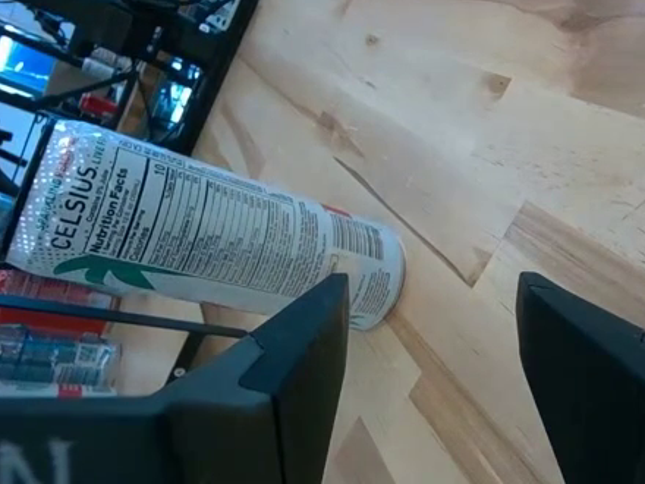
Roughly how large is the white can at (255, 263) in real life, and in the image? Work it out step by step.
Actual span ≈ 15.2 cm
Edge pixels: (29, 188), (389, 308)
Apparent span = √((389 − 29)² + (308 − 188)²) = 379 px
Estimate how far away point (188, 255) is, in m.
0.177
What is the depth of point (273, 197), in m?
0.202
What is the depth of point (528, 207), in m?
0.196
